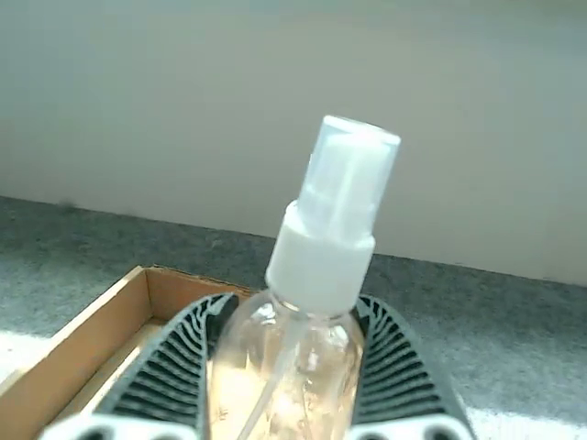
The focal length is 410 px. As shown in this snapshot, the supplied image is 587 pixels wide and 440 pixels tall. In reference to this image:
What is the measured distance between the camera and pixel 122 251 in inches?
13.86

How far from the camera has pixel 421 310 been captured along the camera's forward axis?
33.1 centimetres

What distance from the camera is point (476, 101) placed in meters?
0.330

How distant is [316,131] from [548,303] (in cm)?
25.2

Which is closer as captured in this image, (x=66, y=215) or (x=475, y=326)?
(x=475, y=326)

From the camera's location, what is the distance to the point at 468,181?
362 millimetres

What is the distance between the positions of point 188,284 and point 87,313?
0.203 ft

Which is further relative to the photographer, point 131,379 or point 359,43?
point 359,43

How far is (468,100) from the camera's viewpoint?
33.0 centimetres

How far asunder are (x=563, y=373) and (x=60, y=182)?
1.480ft

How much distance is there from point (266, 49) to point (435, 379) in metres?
0.299

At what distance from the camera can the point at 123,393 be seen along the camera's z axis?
8.0cm

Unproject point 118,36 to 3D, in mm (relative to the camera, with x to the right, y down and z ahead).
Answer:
(-148, -148, 332)

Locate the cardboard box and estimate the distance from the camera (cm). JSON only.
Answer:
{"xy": [83, 362], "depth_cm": 22.2}

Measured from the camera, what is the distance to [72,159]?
0.387 m

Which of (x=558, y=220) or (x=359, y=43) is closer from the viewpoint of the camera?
(x=359, y=43)

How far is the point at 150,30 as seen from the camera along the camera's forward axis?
328 millimetres

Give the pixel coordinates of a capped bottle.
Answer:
[316, 248]

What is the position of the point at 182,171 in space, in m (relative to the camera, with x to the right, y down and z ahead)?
(-0.112, -0.045, 0.383)
